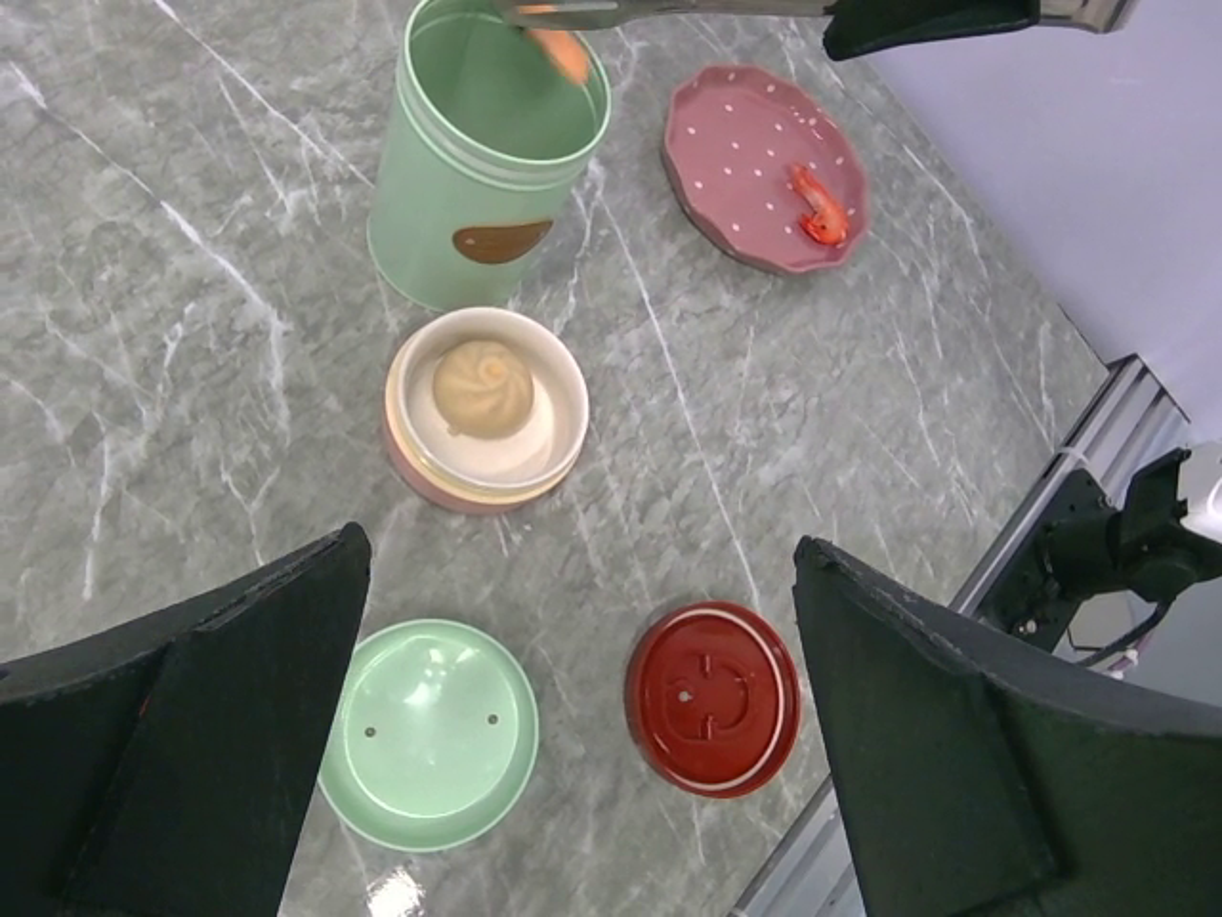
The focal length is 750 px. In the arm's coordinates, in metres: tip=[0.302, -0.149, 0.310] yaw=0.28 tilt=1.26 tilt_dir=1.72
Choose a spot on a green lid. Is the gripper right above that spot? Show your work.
Green lid: at (434, 734)
Where the gripper would land: (399, 668)
Error right in the picture ≈ 0.023 m
Error up in the picture ≈ -0.033 m
Picture right, in the arm's axes = (cos(yaw), sin(yaw)) = (cos(0.28), sin(0.28)) = (0.961, 0.276)
Picture up, in the arm's axes = (-sin(yaw), cos(yaw)) = (-0.276, 0.961)
Move = error right × picture right + error up × picture up = 0.023 × (0.961, 0.276) + (-0.033) × (-0.276, 0.961) = (0.031, -0.025) m
New position = tip + move = (0.302, -0.149) + (0.031, -0.025) = (0.333, -0.174) m
Distance to move = √(0.031² + (-0.025)²) = 0.040 m
Lined up (within 0.02 m)? 0.040 ≥ 0.02, so no
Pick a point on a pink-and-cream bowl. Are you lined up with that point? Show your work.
Pink-and-cream bowl: at (472, 476)
Where the gripper would land: (399, 668)
Error right in the picture ≈ 0.030 m
Error up in the picture ≈ 0.107 m
Picture right, in the arm's axes = (cos(yaw), sin(yaw)) = (cos(0.28), sin(0.28)) = (0.961, 0.276)
Picture up, in the arm's axes = (-sin(yaw), cos(yaw)) = (-0.276, 0.961)
Move = error right × picture right + error up × picture up = 0.030 × (0.961, 0.276) + 0.107 × (-0.276, 0.961) = (-0.001, 0.111) m
New position = tip + move = (0.302, -0.149) + (-0.001, 0.111) = (0.301, -0.038) m
Distance to move = √((-0.001)² + 0.111²) = 0.111 m
Lined up (within 0.02 m)? 0.111 ≥ 0.02, so no
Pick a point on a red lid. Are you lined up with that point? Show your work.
Red lid: at (711, 692)
Where the gripper would land: (399, 668)
Error right in the picture ≈ 0.195 m
Error up in the picture ≈ -0.005 m
Picture right, in the arm's axes = (cos(yaw), sin(yaw)) = (cos(0.28), sin(0.28)) = (0.961, 0.276)
Picture up, in the arm's axes = (-sin(yaw), cos(yaw)) = (-0.276, 0.961)
Move = error right × picture right + error up × picture up = 0.195 × (0.961, 0.276) + (-0.005) × (-0.276, 0.961) = (0.189, 0.049) m
New position = tip + move = (0.302, -0.149) + (0.189, 0.049) = (0.491, -0.100) m
Distance to move = √(0.189² + 0.049²) = 0.195 m
Lined up (within 0.02 m)? 0.195 ≥ 0.02, so no
